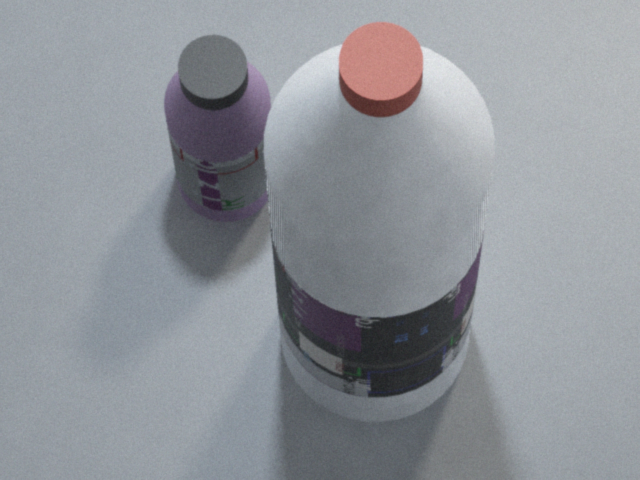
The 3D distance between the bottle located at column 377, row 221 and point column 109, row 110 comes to 31.4 cm.
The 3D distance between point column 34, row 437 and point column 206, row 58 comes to 20.3 cm.
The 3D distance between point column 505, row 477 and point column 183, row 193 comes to 20.2 cm.
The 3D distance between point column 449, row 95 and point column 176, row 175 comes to 28.1 cm.
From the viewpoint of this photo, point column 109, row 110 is 122.8 cm away.
